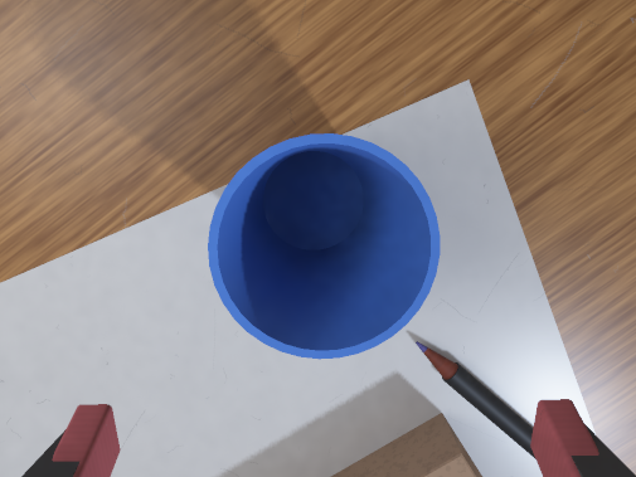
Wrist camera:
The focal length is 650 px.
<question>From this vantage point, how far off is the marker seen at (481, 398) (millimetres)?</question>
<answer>around 315 millimetres</answer>
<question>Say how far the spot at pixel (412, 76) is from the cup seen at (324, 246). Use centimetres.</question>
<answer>around 8.7 centimetres</answer>
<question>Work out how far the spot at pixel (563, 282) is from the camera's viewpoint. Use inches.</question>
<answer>around 12.4 inches</answer>
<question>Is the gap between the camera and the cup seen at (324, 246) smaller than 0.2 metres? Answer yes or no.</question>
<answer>no</answer>
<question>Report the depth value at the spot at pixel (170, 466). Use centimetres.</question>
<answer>around 32.7 centimetres</answer>
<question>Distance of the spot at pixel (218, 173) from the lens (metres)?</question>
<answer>around 0.295 metres</answer>
